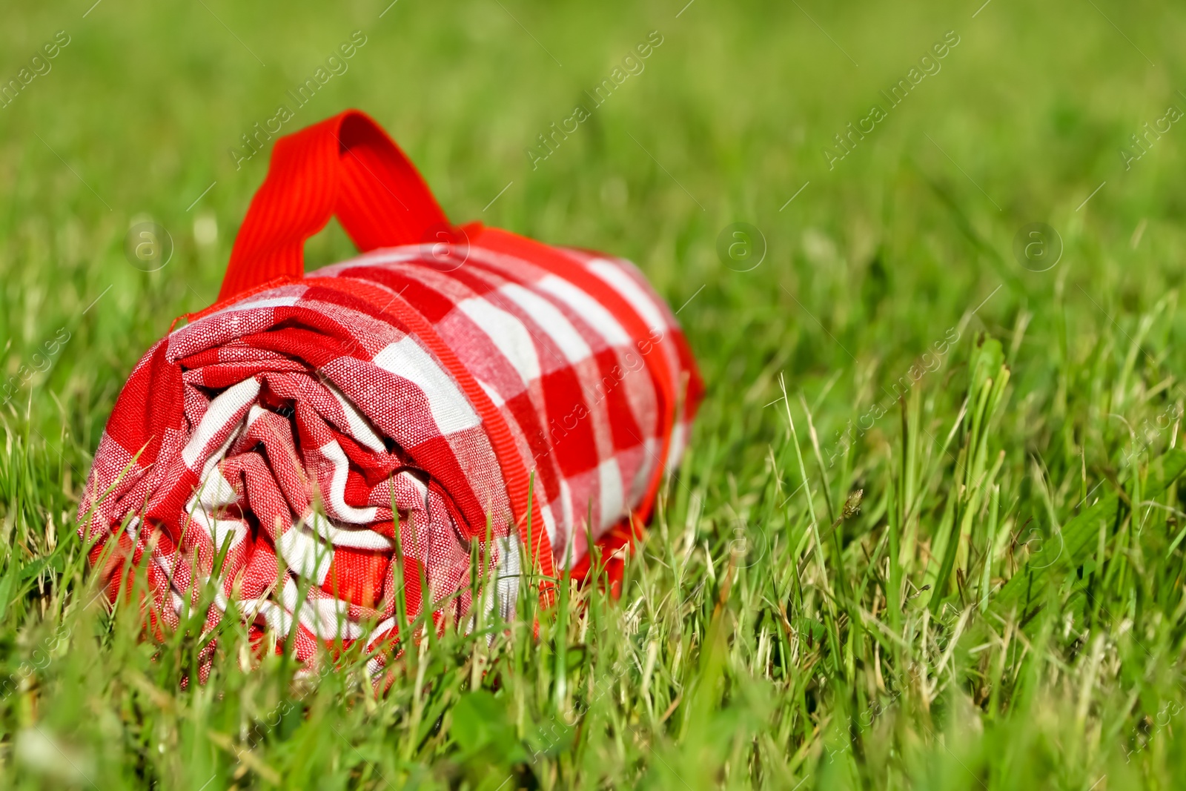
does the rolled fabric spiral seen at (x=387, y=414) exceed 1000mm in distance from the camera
no
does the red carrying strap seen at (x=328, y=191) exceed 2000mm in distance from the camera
no
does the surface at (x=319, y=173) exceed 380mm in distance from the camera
yes
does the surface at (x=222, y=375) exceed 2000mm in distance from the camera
no
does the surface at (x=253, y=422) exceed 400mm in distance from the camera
yes
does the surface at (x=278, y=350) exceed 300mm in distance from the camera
yes
